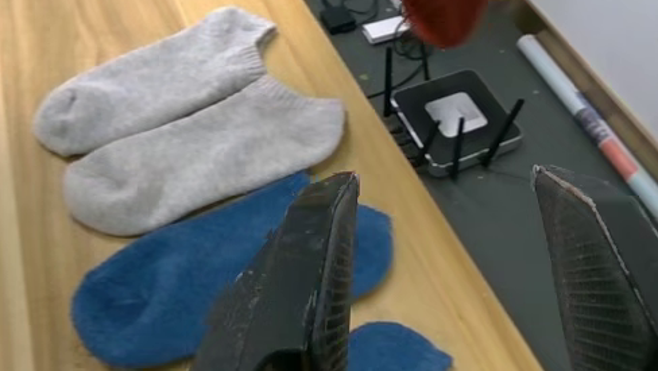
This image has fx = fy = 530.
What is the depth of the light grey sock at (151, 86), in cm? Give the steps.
Actual size: about 18.7 cm
Edge pixels: (39, 139), (273, 29)
Apparent size = sqrt((273 - 39)^2 + (139 - 29)^2) = 259 px
Depth = focal length * actual size / apparent size = 530 * 18.7 / 259 = 38.3 cm
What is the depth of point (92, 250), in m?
0.314
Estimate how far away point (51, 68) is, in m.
0.407
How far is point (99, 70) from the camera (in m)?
0.393
